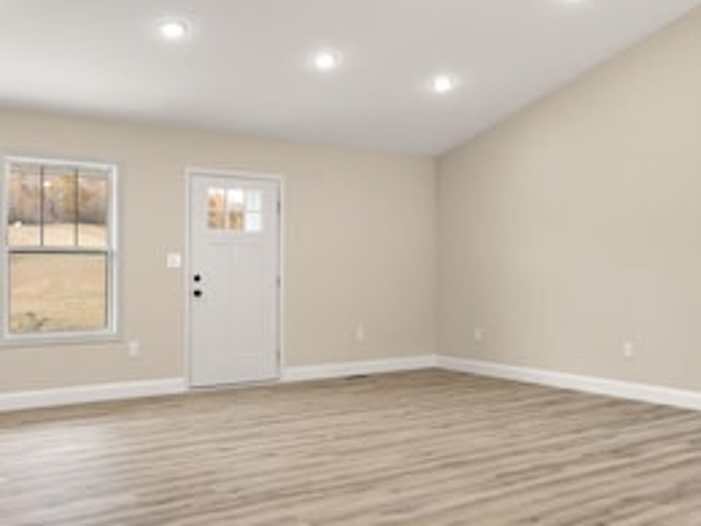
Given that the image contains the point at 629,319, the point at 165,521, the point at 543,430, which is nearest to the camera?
the point at 165,521

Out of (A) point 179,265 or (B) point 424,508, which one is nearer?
(B) point 424,508

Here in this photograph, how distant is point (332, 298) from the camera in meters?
7.87

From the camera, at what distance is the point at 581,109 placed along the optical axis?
6.73 metres

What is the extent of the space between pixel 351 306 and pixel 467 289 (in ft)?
4.00

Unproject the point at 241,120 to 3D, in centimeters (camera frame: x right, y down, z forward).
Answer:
(-91, -124, 697)

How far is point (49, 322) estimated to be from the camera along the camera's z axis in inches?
256

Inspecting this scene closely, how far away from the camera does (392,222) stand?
8.26 metres

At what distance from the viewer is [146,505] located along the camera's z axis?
11.9ft

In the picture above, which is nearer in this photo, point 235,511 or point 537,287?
point 235,511

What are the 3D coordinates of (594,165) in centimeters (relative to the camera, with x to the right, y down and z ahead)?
(214, -84, 660)

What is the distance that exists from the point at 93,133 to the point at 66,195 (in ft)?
1.80

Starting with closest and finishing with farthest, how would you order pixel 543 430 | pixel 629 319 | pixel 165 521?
pixel 165 521 < pixel 543 430 < pixel 629 319

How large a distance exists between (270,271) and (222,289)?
20.3 inches

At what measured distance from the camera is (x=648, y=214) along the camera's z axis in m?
6.09

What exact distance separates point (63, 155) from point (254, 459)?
3.31 metres

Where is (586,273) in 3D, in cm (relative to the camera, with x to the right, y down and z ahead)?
(209, 10, 666)

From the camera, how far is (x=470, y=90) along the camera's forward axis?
6838 millimetres

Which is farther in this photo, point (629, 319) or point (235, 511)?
point (629, 319)

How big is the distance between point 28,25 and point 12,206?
1.70m

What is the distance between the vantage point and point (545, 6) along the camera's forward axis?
216 inches

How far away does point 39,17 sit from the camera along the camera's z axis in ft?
16.6

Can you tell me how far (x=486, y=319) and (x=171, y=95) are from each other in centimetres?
367
